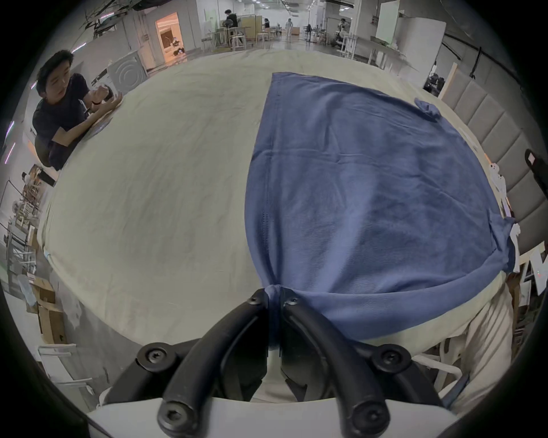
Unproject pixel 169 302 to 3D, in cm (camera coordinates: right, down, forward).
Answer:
(-9.2, 7.3, 11.2)

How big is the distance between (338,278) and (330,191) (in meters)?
0.082

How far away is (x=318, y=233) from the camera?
0.136 meters

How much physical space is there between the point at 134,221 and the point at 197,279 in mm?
105

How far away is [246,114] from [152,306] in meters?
0.261

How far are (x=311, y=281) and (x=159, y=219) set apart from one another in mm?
154

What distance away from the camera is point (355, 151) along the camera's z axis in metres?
0.173

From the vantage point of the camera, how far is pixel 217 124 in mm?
194

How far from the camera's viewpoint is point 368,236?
129mm

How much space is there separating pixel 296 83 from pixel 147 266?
1.283 ft

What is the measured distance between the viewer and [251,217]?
5.47 inches

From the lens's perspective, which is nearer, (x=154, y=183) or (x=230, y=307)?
(x=230, y=307)

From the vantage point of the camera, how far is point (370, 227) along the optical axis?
5.17 inches

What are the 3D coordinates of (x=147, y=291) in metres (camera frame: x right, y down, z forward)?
(-0.119, 0.068, 0.113)

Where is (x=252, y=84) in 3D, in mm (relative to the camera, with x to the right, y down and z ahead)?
(-44, -277, 256)

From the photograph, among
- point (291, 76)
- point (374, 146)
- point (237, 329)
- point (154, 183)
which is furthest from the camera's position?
point (291, 76)

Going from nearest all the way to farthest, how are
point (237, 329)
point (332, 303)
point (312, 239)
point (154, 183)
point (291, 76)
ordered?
point (237, 329), point (332, 303), point (312, 239), point (154, 183), point (291, 76)

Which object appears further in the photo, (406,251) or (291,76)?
(291,76)

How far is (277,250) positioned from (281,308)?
53mm

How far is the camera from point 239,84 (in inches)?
10.19

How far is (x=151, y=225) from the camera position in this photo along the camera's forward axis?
13.6 centimetres

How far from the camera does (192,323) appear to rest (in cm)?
10.7

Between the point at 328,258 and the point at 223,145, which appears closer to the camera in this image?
the point at 328,258
